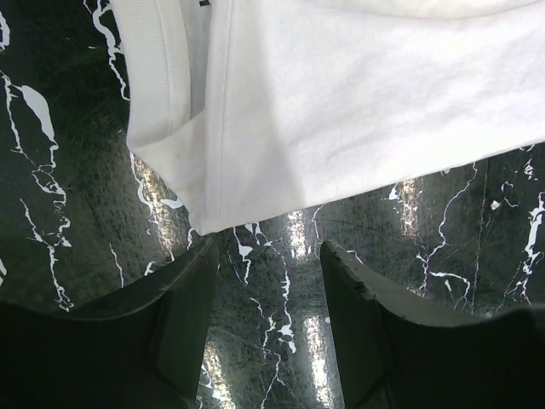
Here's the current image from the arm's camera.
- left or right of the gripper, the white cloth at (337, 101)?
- right
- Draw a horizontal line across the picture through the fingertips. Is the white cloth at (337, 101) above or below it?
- above
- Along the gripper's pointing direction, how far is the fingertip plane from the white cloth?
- 6.9 centimetres
